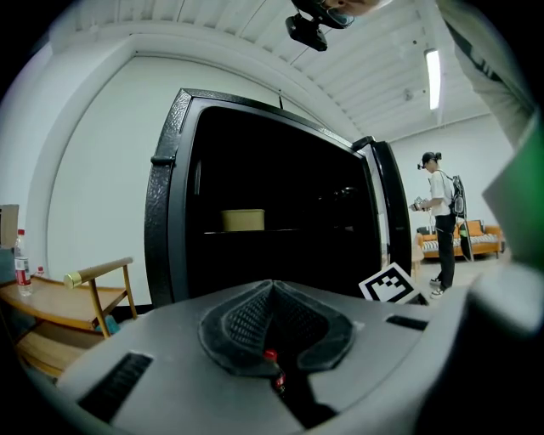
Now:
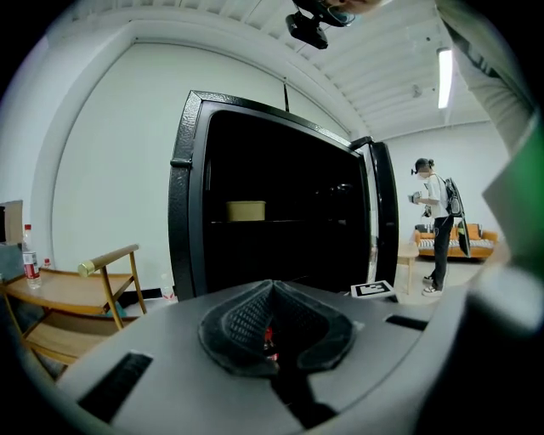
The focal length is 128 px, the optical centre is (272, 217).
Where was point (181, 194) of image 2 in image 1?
[161, 194]
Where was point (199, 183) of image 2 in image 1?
[183, 182]
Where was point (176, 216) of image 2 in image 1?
[154, 221]
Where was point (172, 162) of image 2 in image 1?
[153, 159]
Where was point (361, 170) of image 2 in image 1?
[365, 172]
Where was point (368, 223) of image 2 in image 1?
[377, 229]
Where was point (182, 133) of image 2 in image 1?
[167, 129]
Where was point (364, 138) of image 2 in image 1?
[365, 139]
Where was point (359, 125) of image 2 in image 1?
[354, 132]
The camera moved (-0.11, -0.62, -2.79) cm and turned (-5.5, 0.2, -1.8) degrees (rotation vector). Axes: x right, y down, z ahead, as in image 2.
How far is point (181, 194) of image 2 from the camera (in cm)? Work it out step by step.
Match in image 1: (161, 194)
Lens distortion: too large to triangulate
Estimated depth ≈ 11.3 cm
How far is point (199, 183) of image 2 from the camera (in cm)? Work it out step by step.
Match in image 1: (183, 182)
Lens distortion: too large to triangulate
Estimated depth ≈ 12.1 cm
